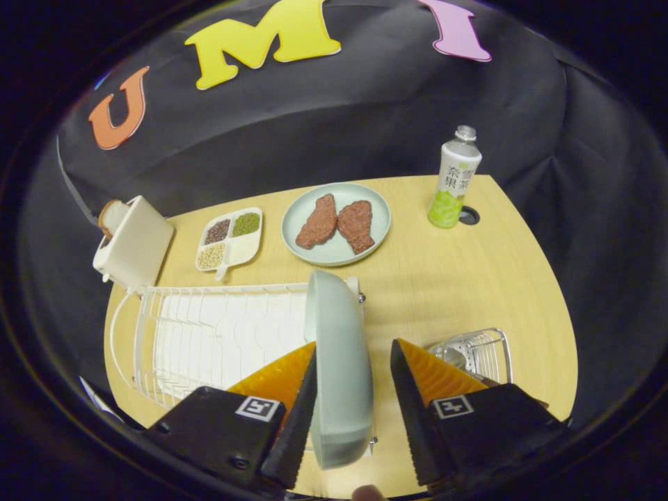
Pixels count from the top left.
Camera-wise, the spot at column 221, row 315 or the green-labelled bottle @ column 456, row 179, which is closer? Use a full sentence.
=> Looking at the spot at column 221, row 315 and the green-labelled bottle @ column 456, row 179, what sits nearer the lens is the green-labelled bottle @ column 456, row 179.
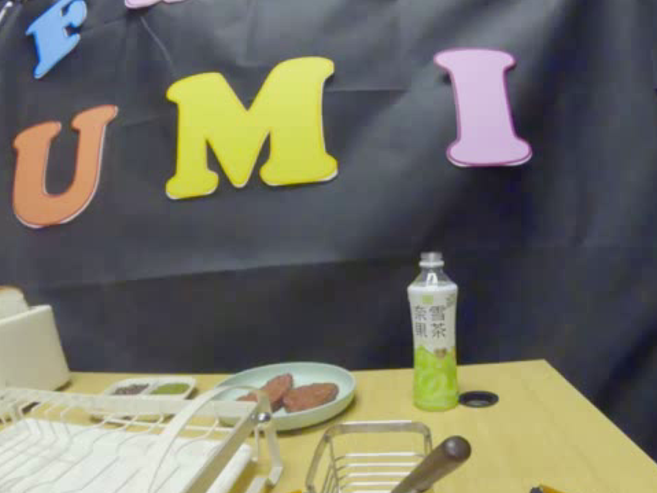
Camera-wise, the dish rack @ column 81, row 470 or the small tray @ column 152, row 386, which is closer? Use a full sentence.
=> Looking at the dish rack @ column 81, row 470 and the small tray @ column 152, row 386, what sits nearer the lens is the dish rack.
